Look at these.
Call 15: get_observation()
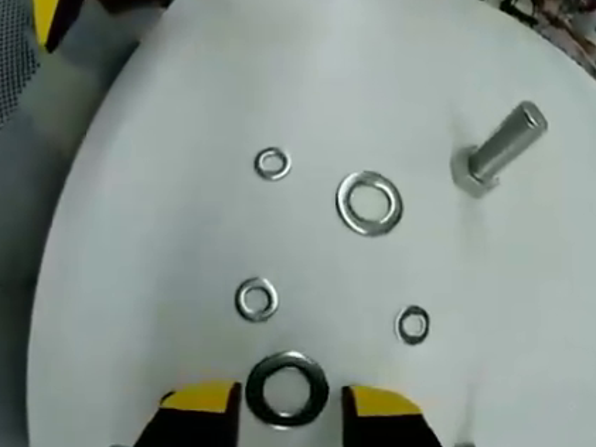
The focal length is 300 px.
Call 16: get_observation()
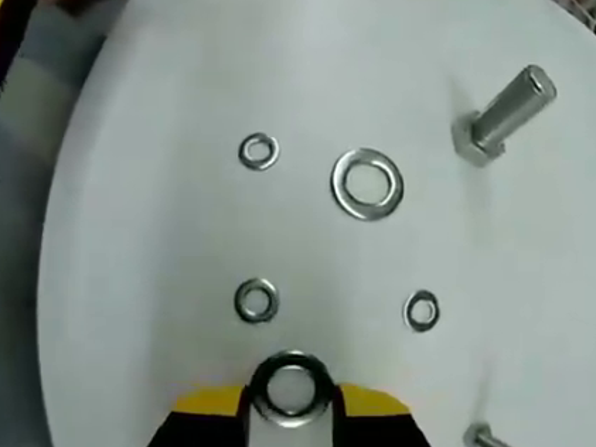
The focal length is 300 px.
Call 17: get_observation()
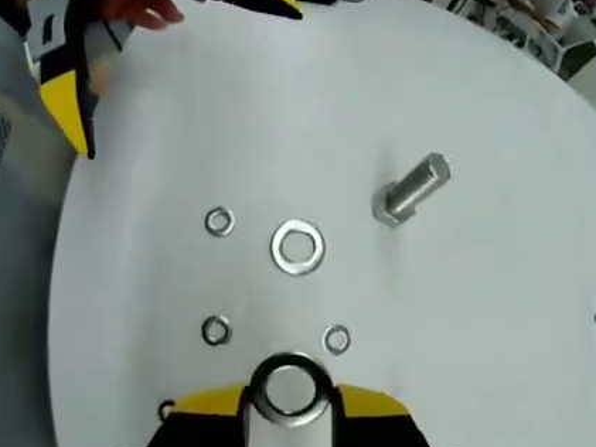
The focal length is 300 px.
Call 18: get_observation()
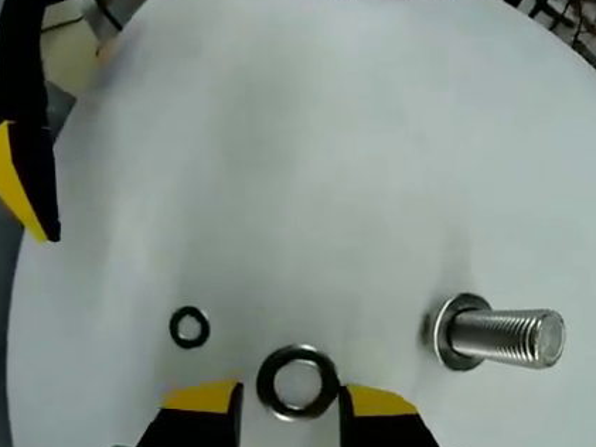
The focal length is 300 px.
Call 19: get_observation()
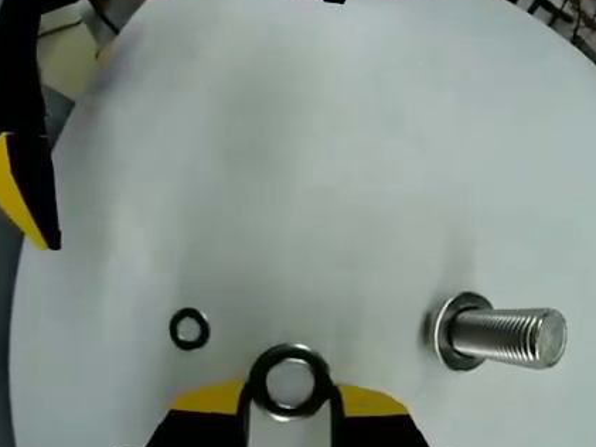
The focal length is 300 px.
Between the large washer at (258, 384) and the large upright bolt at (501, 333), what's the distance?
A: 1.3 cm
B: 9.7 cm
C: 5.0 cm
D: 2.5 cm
B
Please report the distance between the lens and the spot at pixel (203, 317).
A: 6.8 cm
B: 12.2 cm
B
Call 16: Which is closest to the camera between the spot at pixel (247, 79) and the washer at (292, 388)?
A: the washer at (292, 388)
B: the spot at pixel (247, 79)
A
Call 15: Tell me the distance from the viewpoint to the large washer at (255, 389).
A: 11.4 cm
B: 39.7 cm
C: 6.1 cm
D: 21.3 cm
A
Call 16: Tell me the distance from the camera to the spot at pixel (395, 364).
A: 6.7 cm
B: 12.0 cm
B
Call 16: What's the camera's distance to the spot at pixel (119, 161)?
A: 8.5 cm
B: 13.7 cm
B
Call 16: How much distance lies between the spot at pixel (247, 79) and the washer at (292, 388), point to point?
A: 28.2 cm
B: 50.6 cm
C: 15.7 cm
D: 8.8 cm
C
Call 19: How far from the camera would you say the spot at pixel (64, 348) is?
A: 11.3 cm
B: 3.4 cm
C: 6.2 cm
A
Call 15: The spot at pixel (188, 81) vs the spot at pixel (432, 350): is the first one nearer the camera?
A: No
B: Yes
A
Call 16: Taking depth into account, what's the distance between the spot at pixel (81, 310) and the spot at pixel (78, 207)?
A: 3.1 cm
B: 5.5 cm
B
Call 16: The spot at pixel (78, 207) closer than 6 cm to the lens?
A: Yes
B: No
B
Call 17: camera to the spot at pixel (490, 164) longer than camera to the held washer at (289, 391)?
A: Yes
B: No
A
